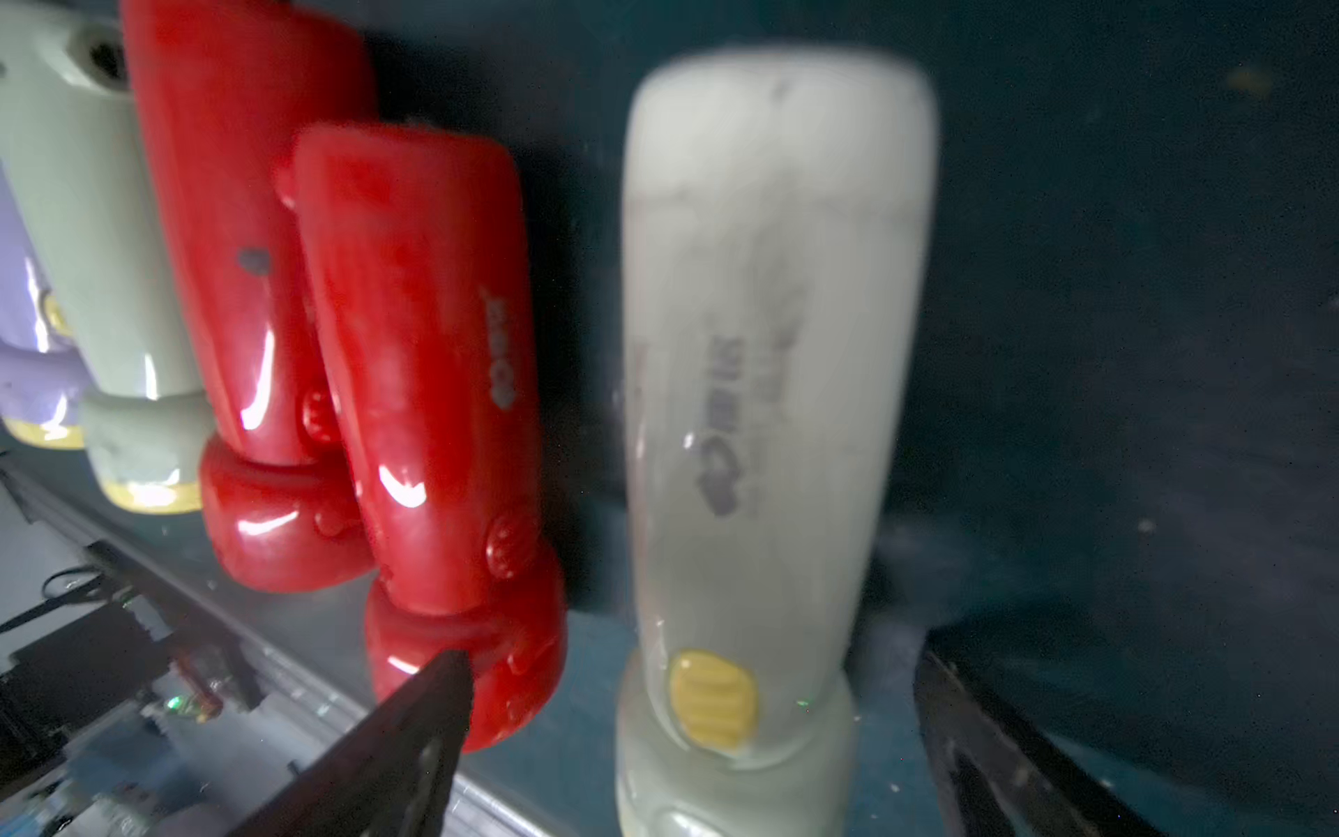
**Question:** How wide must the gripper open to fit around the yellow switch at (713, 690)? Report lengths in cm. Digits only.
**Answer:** 1.5

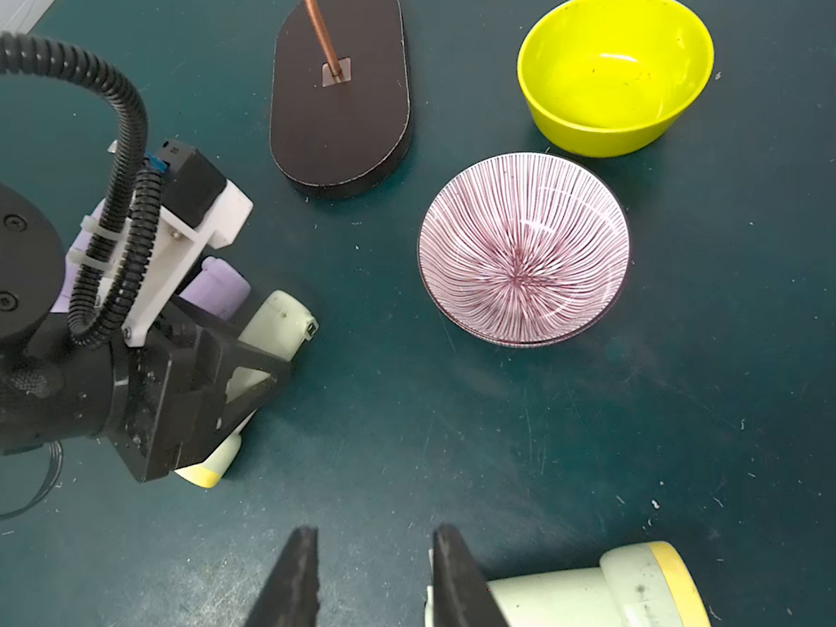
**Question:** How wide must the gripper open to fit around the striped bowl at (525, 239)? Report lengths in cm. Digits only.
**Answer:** 11.9

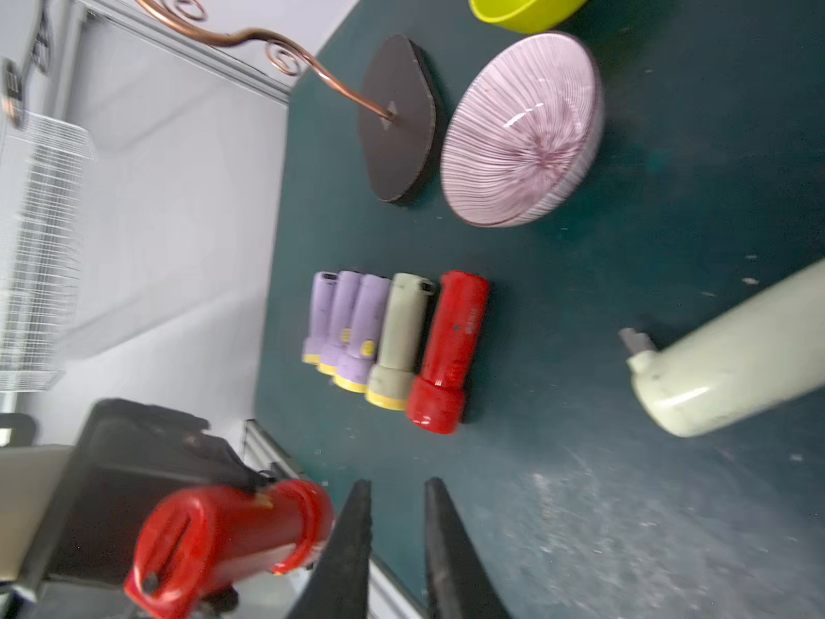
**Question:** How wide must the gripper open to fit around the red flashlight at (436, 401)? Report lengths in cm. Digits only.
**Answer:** 3.6

